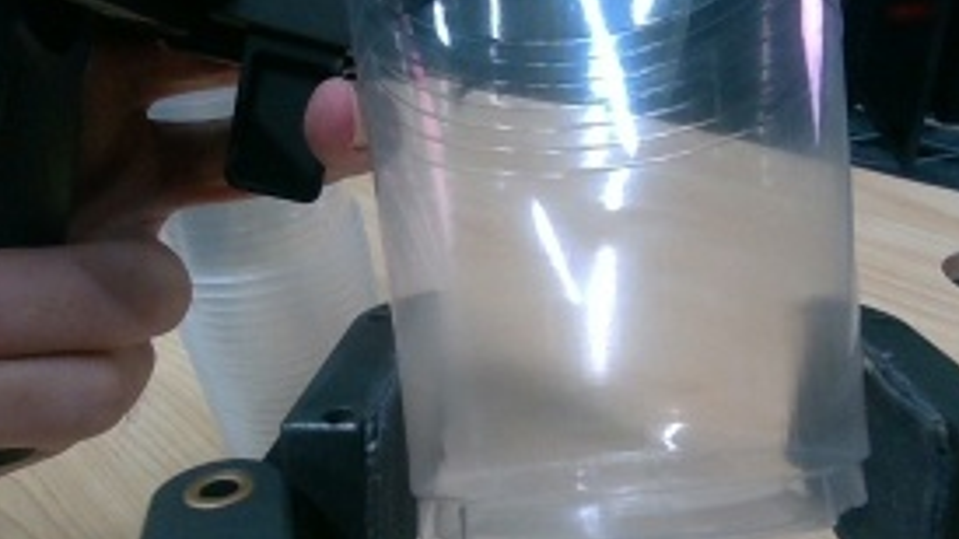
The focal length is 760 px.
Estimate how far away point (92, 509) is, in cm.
28.0
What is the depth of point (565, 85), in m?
0.07
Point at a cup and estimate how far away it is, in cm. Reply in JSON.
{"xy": [610, 236], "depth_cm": 7.5}
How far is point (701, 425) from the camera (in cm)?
7.5
